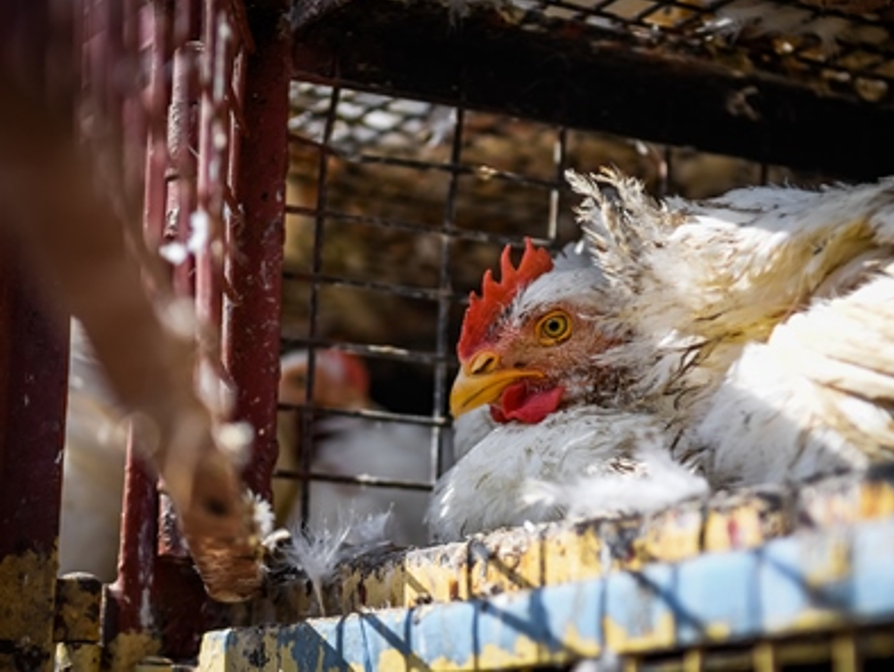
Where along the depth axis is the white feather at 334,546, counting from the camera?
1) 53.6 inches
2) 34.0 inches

2) 34.0 inches

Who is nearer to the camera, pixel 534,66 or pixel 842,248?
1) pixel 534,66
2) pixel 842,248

2) pixel 842,248

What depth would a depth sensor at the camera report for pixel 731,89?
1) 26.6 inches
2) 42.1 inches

2) 42.1 inches

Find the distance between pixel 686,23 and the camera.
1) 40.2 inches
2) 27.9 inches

1) 40.2 inches

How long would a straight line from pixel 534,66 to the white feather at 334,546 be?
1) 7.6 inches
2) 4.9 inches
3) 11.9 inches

3) 11.9 inches

